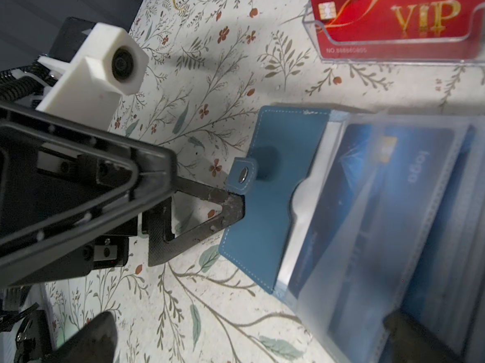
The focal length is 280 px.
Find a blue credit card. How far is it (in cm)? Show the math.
Position in the image: (415, 158)
Edges: (328, 335), (407, 126)
Span in the image = sqrt((407 - 328)^2 + (335 - 126)^2) = 223 px
Physical span: about 8.7 cm
Distance from the camera = focal length * physical span / span in the image = 280 * 8.7 / 223 = 10.9 cm
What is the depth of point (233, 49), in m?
0.262
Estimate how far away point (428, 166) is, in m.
0.103
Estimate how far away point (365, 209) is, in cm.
11.8
